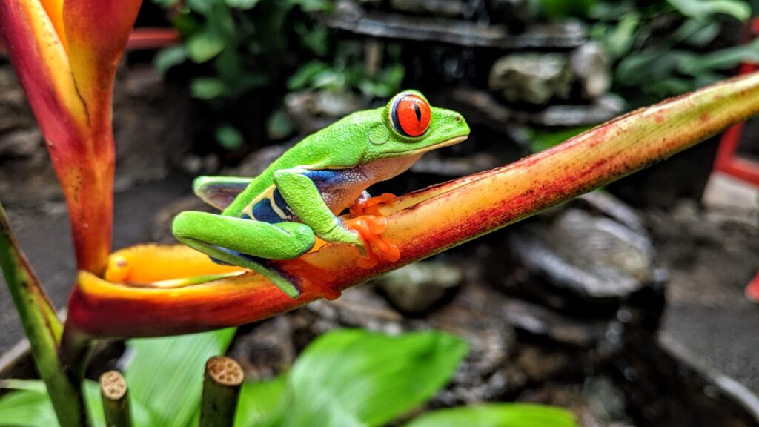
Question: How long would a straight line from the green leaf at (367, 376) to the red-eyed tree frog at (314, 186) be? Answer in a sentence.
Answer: The actual distance between the green leaf at (367, 376) and the red-eyed tree frog at (314, 186) is close to 12.1 centimetres.

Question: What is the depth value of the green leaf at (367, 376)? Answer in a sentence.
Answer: The camera's distance to the green leaf at (367, 376) comes out to 26.0 centimetres.

